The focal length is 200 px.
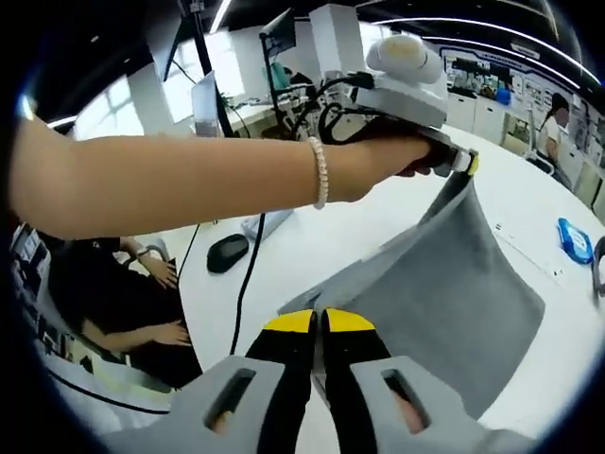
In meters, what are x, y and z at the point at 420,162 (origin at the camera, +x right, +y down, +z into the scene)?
(0.112, -0.062, 0.183)

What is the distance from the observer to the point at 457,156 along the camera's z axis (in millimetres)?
153

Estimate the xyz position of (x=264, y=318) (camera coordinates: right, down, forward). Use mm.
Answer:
(-75, 150, 275)

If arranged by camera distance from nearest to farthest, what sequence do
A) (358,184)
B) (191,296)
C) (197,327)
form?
1. (358,184)
2. (197,327)
3. (191,296)

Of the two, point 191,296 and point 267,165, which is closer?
point 267,165

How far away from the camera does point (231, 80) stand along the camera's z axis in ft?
10.301

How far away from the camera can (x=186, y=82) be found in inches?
105.72

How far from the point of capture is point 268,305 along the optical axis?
29.1cm

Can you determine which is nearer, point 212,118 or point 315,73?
point 212,118

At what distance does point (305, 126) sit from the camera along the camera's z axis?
2.038 meters

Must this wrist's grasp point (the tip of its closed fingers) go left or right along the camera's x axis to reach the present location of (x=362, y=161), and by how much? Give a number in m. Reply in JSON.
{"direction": "right", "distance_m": 0.024}

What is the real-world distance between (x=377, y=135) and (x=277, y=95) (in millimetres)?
1660

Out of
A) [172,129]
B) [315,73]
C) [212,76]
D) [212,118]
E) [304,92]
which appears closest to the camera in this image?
[212,76]

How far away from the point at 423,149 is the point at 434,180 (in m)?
0.371

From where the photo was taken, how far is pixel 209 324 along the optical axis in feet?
0.893

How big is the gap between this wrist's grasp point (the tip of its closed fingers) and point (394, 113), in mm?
152

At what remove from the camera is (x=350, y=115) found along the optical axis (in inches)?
127.50

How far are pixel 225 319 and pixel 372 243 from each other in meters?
0.287

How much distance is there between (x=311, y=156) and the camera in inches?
5.02

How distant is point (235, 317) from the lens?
0.919 feet

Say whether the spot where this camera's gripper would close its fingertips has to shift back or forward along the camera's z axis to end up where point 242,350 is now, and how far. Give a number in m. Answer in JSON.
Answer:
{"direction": "forward", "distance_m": 0.110}

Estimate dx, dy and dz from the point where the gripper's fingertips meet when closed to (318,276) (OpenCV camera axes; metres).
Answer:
(-0.003, 0.035, 0.189)

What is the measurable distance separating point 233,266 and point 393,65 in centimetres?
39.2

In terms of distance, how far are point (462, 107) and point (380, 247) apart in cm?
255.1

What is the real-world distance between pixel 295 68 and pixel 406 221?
467.0 centimetres

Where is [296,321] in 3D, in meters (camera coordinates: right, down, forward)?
(-0.009, 0.052, 0.094)

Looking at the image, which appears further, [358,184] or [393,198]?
[393,198]
